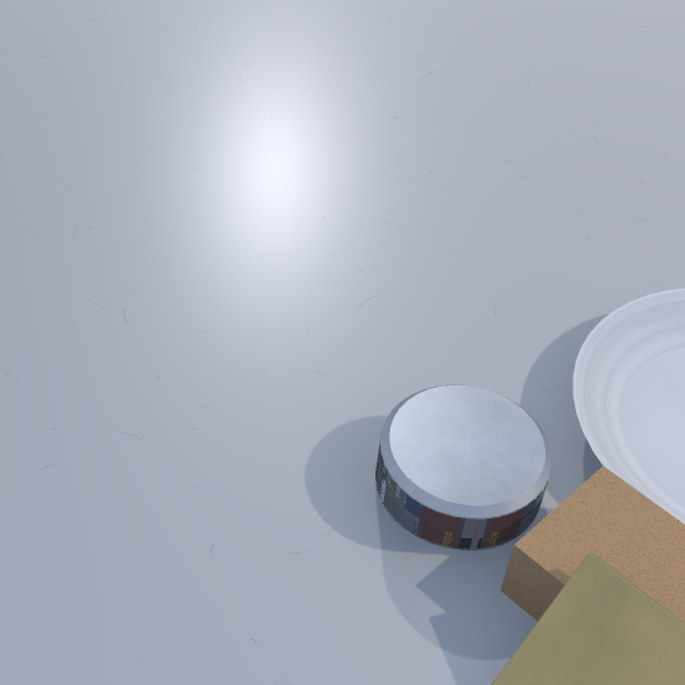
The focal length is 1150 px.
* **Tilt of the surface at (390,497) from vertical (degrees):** 0
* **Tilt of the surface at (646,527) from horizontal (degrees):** 0
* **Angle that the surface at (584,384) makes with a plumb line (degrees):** 54
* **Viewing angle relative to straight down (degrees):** 45
